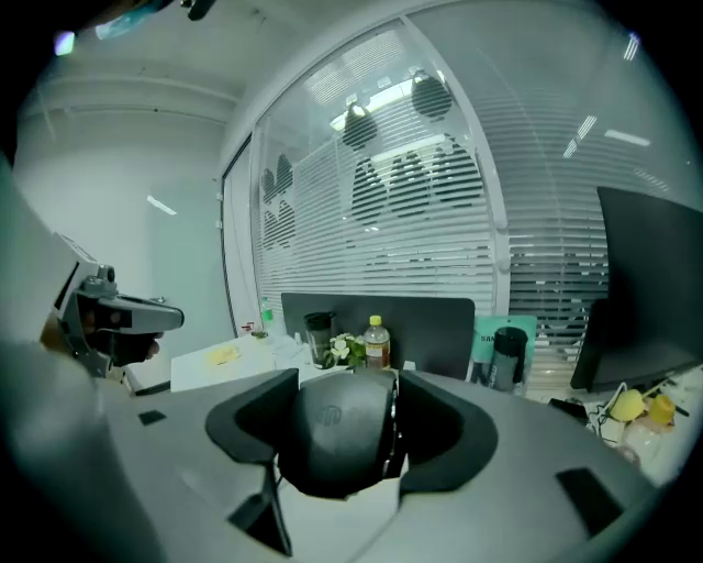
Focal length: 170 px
the point at (246, 371) behind the bottle at pixel (376, 342) (depth) (millimetres): 111
